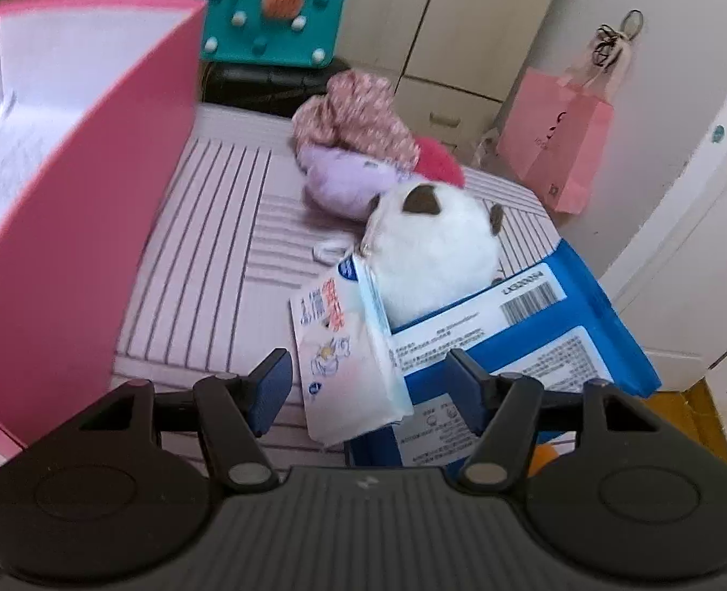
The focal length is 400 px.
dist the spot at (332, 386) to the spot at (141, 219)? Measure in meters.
0.126m
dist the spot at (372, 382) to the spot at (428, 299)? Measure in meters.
0.053m
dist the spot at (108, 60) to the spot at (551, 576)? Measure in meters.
0.352m
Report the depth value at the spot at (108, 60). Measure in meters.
0.219m
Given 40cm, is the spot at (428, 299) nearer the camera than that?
yes
